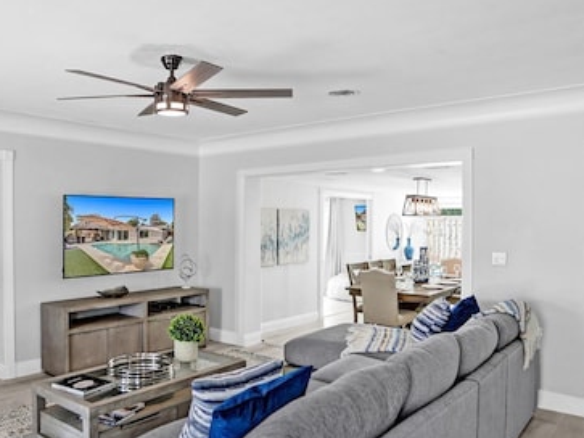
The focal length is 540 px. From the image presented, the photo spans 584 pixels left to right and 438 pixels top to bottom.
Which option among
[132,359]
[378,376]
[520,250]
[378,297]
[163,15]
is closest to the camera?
[378,376]

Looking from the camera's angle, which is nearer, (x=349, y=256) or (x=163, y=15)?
(x=163, y=15)

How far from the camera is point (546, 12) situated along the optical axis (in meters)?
2.80

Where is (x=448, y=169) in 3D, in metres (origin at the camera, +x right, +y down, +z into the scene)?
(2.23, -0.71, 8.28)

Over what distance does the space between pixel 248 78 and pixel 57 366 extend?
10.4ft

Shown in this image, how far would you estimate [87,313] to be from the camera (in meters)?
5.34

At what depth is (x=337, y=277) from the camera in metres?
10.3

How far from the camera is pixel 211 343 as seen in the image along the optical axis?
21.3ft

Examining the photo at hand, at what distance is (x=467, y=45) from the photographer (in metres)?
3.27

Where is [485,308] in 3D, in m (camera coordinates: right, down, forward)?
(1.58, 0.75, 4.73)

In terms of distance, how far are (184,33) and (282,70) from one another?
2.96 feet

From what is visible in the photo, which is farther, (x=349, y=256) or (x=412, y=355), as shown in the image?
(x=349, y=256)

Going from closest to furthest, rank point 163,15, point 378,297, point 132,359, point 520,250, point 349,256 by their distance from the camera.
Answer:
point 163,15, point 132,359, point 520,250, point 378,297, point 349,256

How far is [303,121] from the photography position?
5.45 m

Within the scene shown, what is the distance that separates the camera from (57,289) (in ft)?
16.9

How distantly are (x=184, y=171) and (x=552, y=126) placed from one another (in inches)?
151

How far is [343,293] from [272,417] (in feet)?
28.3

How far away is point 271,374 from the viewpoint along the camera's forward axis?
2.36 meters

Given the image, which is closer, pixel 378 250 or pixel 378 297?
pixel 378 297

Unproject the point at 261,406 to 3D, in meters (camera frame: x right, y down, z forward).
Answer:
(-0.11, 0.68, 1.94)

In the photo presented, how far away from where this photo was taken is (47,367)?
491 centimetres

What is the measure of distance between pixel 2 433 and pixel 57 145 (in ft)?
9.06

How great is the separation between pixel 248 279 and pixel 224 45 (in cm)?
379
